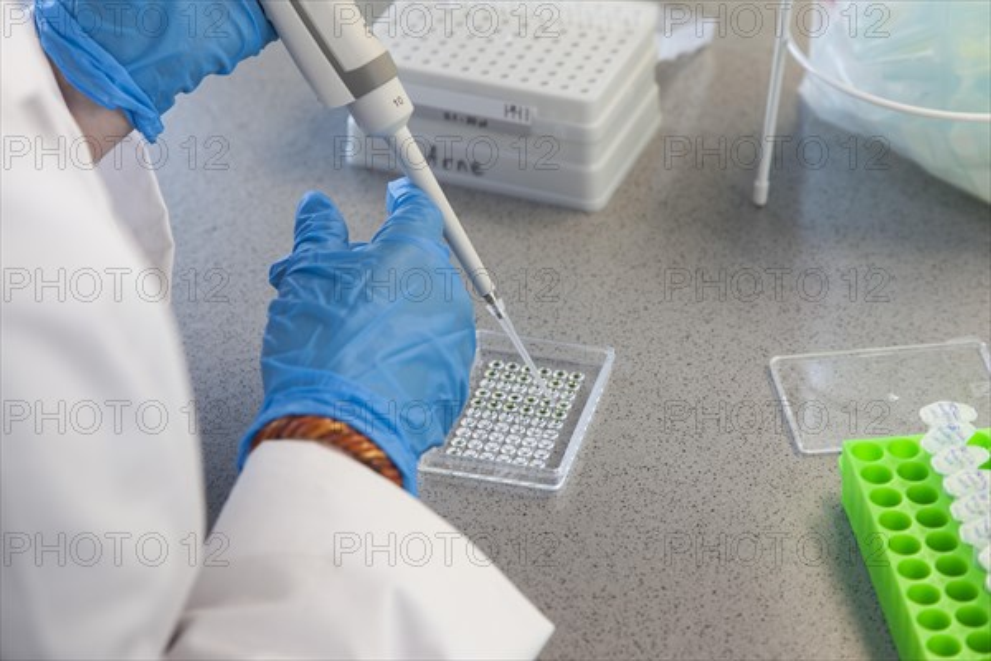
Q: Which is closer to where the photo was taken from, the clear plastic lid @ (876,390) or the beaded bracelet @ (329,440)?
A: The beaded bracelet sits closer.
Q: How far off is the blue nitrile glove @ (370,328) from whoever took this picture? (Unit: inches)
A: Its depth is about 30.0 in.
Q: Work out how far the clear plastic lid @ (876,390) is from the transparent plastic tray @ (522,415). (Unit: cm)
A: Estimated: 15.4 cm.
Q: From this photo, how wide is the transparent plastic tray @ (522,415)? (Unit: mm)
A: Somewhere near 65 mm.
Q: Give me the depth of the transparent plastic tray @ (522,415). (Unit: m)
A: Its depth is about 0.889 m.
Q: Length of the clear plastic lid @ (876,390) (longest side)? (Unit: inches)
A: That's around 3.6 in.
